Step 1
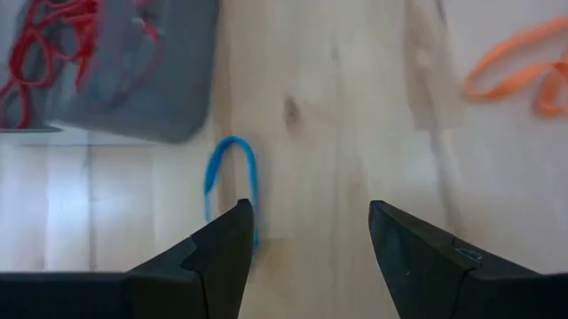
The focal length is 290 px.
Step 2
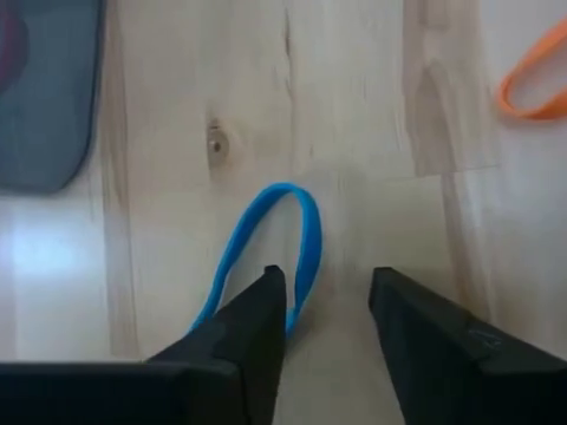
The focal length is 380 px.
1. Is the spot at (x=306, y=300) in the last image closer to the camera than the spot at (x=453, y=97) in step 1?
Yes
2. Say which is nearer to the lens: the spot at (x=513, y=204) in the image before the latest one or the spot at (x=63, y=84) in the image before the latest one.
The spot at (x=513, y=204) in the image before the latest one
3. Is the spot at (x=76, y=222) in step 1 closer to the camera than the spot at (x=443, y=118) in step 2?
No
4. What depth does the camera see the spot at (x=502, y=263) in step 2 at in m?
0.097 m
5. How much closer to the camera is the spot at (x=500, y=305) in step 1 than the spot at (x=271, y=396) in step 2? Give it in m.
0.032 m
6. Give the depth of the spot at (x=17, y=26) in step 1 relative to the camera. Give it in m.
0.223 m
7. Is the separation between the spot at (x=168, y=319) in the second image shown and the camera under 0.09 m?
No
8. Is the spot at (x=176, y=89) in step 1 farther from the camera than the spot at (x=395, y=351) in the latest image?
Yes
